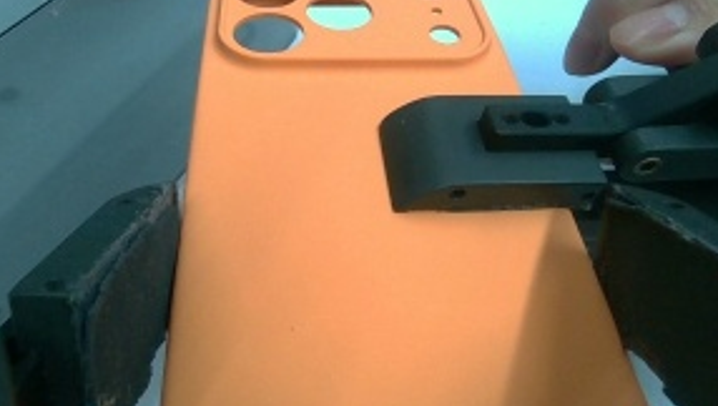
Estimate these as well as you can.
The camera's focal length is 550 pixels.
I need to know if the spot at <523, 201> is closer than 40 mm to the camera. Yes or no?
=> no
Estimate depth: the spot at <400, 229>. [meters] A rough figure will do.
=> 0.09 m
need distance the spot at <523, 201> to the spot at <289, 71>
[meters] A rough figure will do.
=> 0.06 m
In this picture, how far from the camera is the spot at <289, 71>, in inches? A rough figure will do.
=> 5 in
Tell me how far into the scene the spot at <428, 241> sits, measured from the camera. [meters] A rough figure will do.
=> 0.09 m
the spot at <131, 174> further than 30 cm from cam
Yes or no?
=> no
